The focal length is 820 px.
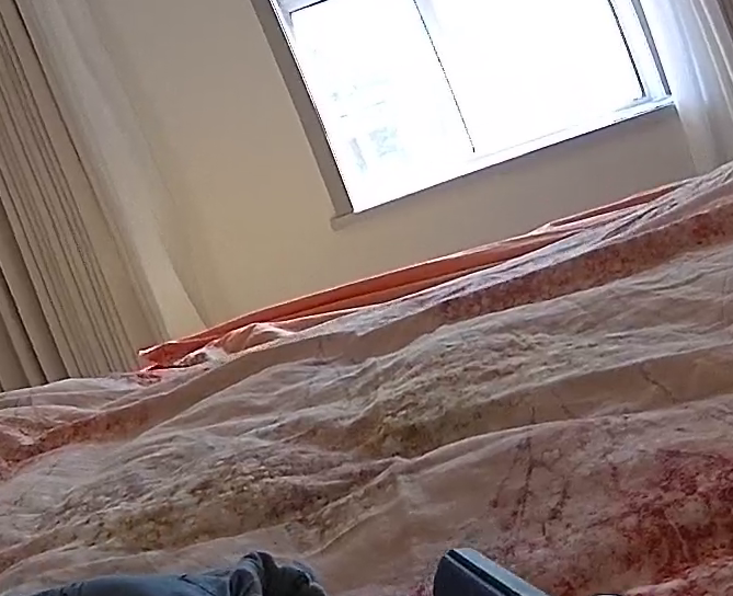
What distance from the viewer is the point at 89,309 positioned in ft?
8.562

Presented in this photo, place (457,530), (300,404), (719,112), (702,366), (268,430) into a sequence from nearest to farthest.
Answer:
(457,530) → (702,366) → (268,430) → (300,404) → (719,112)

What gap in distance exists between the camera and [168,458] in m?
0.474

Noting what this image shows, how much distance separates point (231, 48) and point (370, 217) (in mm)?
729

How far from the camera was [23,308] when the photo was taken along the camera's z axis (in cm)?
264.0

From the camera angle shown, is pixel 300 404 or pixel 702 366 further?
pixel 300 404

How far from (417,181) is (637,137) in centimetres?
80.2

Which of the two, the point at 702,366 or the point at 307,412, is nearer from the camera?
the point at 702,366

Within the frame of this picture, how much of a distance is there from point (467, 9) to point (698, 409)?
10.553 feet

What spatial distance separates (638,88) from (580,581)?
338.7 centimetres

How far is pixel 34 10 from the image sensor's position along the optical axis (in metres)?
2.491

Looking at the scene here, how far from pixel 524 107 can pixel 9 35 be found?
200.8 cm

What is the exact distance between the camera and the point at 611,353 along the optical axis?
0.383 metres

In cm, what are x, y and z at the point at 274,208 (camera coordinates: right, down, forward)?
(-30.1, -29.7, 271.0)

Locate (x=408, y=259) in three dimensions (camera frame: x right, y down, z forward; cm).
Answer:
(13.8, -12.7, 269.8)

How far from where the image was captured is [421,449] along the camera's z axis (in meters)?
0.365

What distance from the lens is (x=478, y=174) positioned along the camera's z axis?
268.1 centimetres

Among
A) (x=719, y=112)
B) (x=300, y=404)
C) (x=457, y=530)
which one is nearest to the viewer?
(x=457, y=530)

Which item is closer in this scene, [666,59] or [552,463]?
[552,463]

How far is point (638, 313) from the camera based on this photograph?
429 millimetres

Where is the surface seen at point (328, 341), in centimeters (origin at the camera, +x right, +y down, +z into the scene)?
(-2.9, 3.2, 61.8)

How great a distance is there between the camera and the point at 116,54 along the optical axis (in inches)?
104.17

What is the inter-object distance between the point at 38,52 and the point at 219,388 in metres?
2.315
